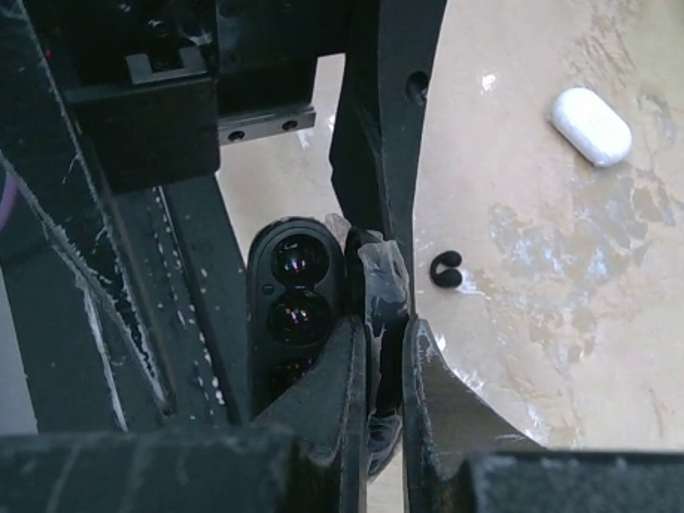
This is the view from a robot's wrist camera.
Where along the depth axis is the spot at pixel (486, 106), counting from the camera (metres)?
0.445

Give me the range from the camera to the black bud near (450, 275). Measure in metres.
0.401

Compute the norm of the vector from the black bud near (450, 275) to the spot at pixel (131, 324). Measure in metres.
0.276

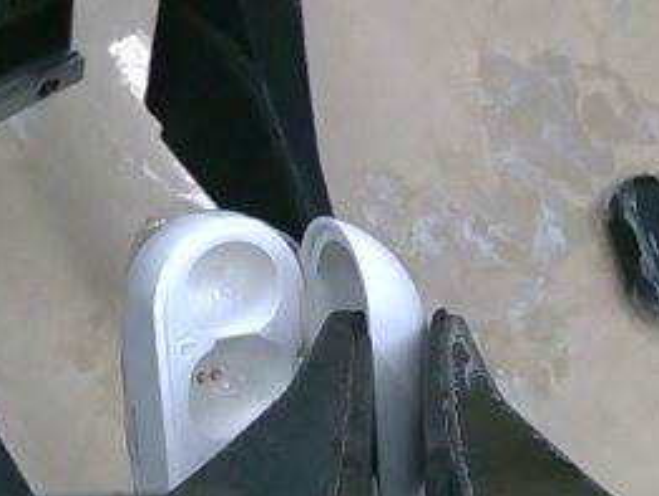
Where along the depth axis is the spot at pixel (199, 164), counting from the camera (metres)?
0.242

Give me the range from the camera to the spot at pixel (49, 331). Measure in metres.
0.409

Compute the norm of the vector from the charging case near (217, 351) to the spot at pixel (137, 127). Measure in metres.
0.304

